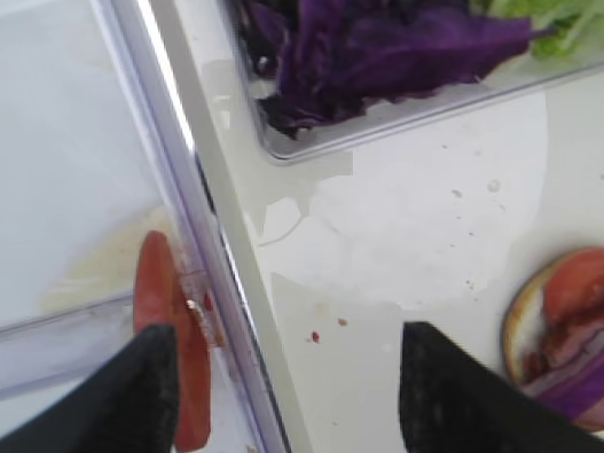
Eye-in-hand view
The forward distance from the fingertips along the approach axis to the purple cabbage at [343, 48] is 12 cm.
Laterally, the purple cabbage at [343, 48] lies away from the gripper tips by 2 cm to the right.
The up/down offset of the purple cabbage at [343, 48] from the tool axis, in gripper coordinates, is 6 cm up.
